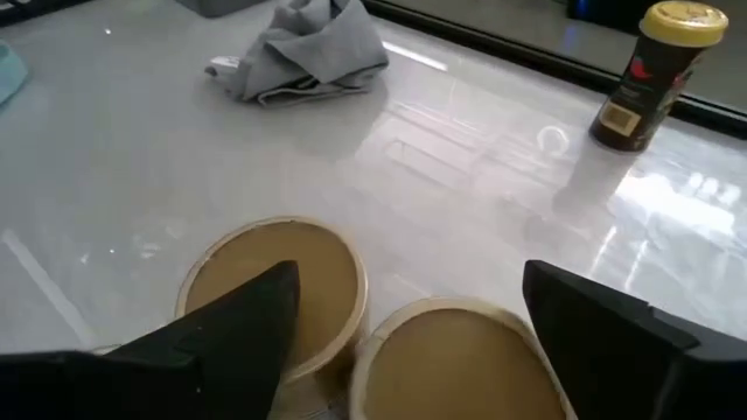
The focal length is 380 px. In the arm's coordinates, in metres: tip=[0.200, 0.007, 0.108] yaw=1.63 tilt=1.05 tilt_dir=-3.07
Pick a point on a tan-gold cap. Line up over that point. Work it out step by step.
Tan-gold cap: pixel (685, 23)
Spot straight below the gripper: (411, 331)
Error right in the image ≈ 0.200 m
Error up in the image ≈ 0.213 m
Image right, in the arm's axes = (cos(yaw), sin(yaw)) = (cos(1.63), sin(1.63)) = (-0.059, 0.998)
Image up, in the arm's axes = (-sin(yaw), cos(yaw)) = (-0.998, -0.059)
Move = error right × image right + error up × image up = 0.200 × (-0.059, 0.998) + 0.213 × (-0.998, -0.059) = (-0.224, 0.187) m
New position = tip + move = (0.200, 0.007) + (-0.224, 0.187) = (-0.024, 0.194) m
Distance to move = √((-0.224)² + 0.187²) = 0.292 m
Lined up before moving (within 0.02 m)? 0.292 ≥ 0.02, so no
